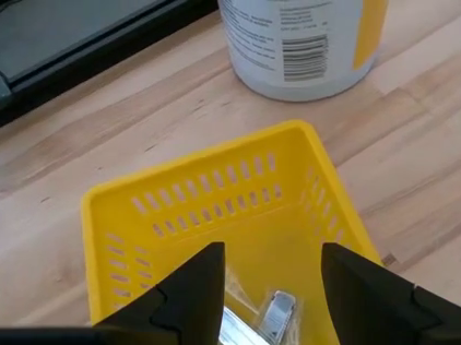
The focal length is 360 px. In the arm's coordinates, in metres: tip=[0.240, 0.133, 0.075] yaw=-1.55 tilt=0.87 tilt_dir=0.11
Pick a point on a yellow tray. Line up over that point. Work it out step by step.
Yellow tray: pixel (208, 191)
Where the gripper would land: (281, 313)
Offset right in the image ≈ -0.034 m
Offset up in the image ≈ 0.056 m
Image right, in the arm's axes = (cos(yaw), sin(yaw)) = (cos(-1.55), sin(-1.55)) = (0.021, -1.000)
Image up, in the arm's axes = (-sin(yaw), cos(yaw)) = (1.000, 0.021)
Move = offset right × image right + offset up × image up = -0.034 × (0.021, -1.000) + 0.056 × (1.000, 0.021) = (0.055, 0.035) m
New position = tip + move = (0.240, 0.133) + (0.055, 0.035) = (0.295, 0.168) m
Distance to move = √(0.055² + 0.035²) = 0.065 m
Lined up before the move (within 0.02 m)? 0.065 ≥ 0.02, so no
